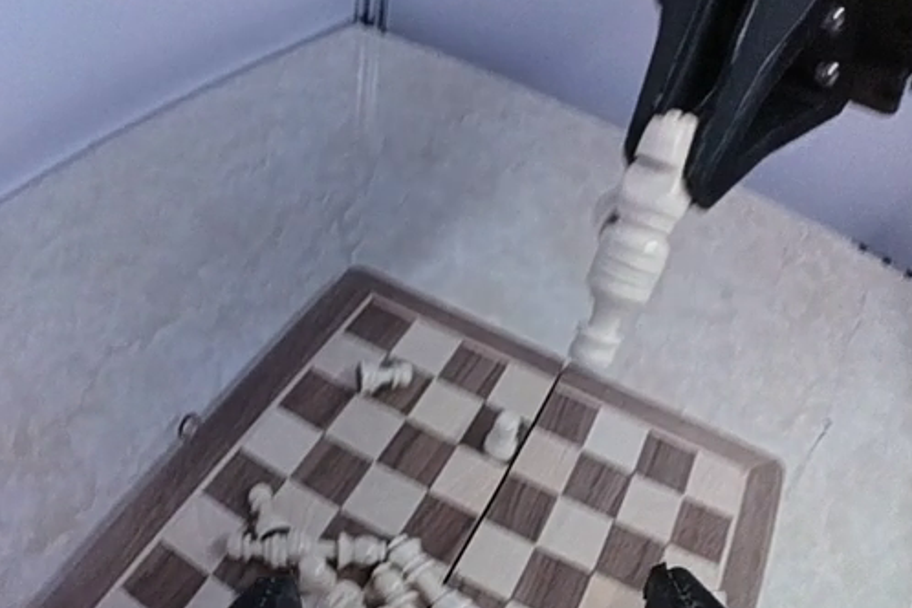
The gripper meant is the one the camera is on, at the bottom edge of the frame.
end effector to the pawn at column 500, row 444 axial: 18.3 centimetres
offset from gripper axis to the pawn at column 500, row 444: Right by 1.8 centimetres, down by 12.0 centimetres
